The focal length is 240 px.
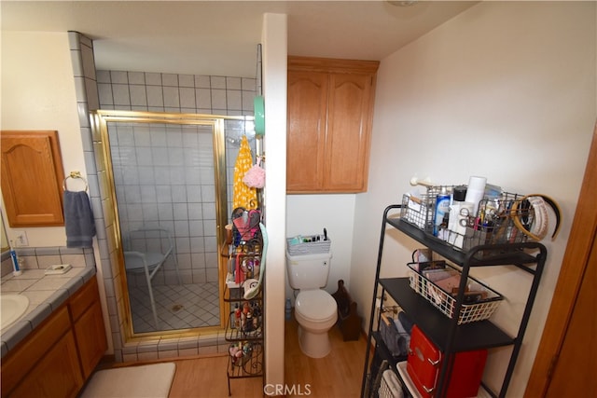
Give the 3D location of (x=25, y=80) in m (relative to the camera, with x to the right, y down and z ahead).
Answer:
(-1.65, -0.72, 1.46)

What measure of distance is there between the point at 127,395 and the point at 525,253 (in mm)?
2394

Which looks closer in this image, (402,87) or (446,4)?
(446,4)

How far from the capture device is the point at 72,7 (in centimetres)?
116

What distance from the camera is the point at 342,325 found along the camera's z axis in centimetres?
214

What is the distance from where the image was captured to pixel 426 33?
135 cm

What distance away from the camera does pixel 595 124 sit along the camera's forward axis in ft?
2.29

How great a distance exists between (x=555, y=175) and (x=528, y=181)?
3.1 inches

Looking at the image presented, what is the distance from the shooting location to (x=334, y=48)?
1590 mm

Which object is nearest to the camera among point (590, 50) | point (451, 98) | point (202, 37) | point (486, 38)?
point (590, 50)

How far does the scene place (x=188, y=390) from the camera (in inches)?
66.4

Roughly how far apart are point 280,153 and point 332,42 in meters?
0.81

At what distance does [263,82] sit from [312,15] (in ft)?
1.43

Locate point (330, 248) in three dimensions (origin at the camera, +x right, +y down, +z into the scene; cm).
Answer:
(30, 47, 227)

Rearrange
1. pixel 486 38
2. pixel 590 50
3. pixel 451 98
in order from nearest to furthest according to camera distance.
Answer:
pixel 590 50 → pixel 486 38 → pixel 451 98

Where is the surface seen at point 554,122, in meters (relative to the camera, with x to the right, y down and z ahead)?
(0.85, -0.25, 0.79)

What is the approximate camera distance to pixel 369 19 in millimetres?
1205

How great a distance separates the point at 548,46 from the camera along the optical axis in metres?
0.81

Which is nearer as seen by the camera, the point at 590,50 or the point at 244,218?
the point at 590,50

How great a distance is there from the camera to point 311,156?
76.7 inches

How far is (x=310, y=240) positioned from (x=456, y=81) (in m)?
1.53

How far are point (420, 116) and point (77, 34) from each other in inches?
82.8

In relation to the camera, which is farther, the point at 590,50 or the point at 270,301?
the point at 270,301
